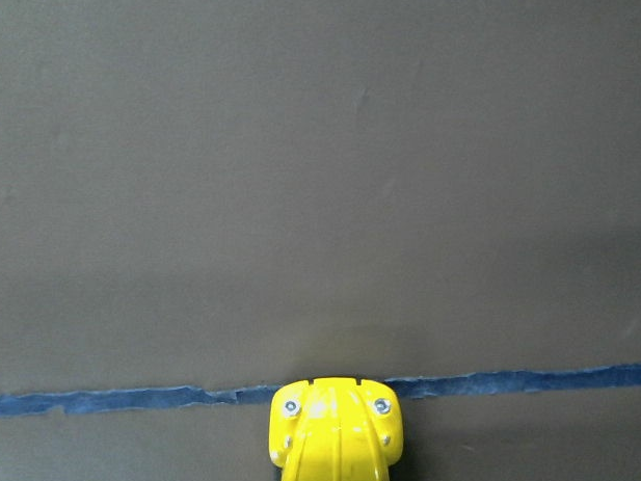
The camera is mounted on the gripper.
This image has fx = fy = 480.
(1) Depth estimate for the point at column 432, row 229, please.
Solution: Looks like 17 centimeters.
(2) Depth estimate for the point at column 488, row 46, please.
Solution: Around 16 centimeters.
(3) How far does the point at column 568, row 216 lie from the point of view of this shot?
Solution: It's roughly 17 centimeters from the lens.
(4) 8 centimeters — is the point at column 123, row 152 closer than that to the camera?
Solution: No
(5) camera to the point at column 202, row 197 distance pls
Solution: I'd estimate 17 centimeters.
